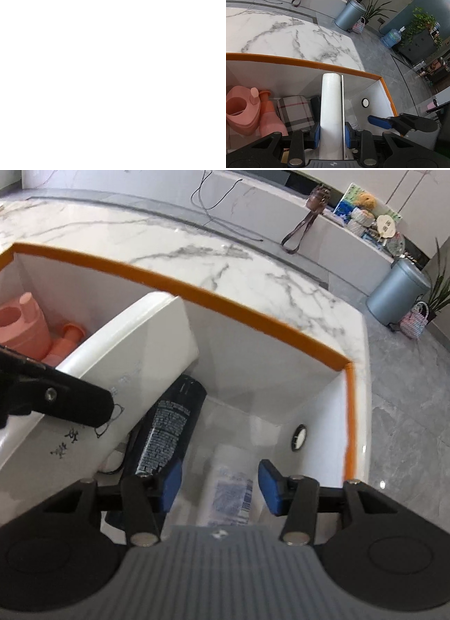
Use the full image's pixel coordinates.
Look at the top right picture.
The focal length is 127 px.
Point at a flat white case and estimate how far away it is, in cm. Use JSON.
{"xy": [332, 110], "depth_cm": 14.9}
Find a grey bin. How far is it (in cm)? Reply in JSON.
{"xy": [349, 14], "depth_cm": 132.8}
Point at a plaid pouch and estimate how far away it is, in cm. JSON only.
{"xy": [295, 112], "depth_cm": 22.1}
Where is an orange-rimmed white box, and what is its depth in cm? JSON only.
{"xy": [299, 62], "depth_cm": 15.9}
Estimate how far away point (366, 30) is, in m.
2.066
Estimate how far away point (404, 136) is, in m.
0.153
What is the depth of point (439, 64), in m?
3.123
